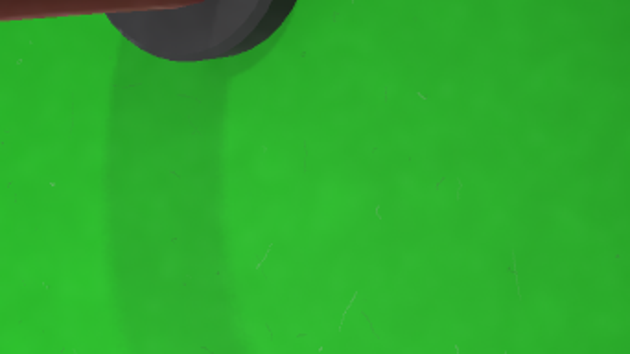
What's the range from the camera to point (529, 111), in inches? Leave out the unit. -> 11.3
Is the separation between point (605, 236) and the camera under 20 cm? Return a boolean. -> false
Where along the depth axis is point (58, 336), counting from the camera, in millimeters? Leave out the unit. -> 415
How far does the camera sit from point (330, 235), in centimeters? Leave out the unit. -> 33.4
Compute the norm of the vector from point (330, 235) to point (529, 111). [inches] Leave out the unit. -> 3.5
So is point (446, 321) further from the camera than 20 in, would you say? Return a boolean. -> false
